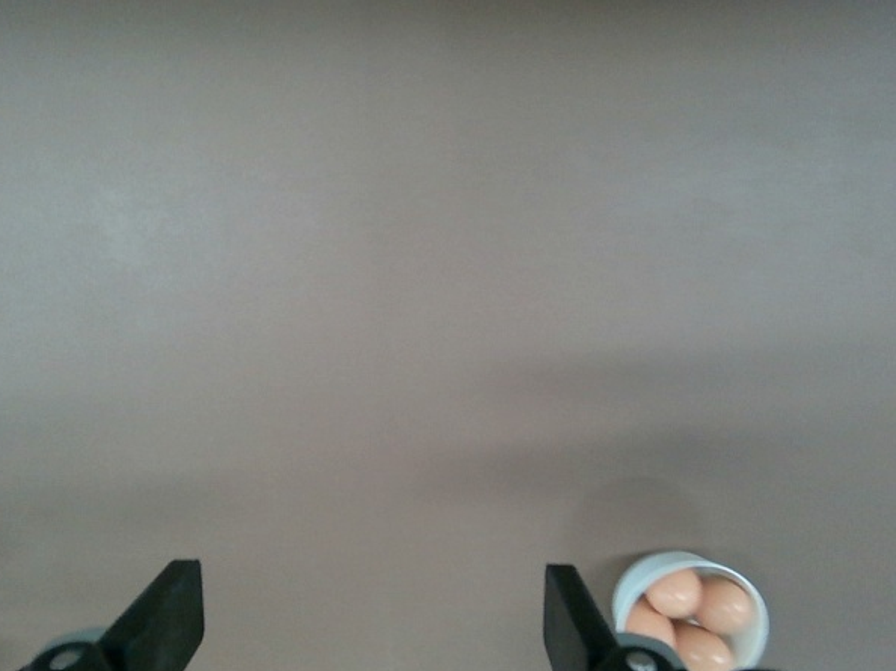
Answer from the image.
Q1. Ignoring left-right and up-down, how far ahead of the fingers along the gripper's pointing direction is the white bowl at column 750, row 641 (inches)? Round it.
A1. That'd be 11 inches.

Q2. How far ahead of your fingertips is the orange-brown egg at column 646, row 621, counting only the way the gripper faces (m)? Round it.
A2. Roughly 0.28 metres.

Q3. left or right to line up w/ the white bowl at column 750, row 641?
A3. For the white bowl at column 750, row 641, it's right.

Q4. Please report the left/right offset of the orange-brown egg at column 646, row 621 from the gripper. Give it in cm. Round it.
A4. It comes to 20 centimetres right.

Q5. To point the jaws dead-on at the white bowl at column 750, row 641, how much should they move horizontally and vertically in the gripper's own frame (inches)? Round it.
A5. It's 11 inches right and 8 inches down.

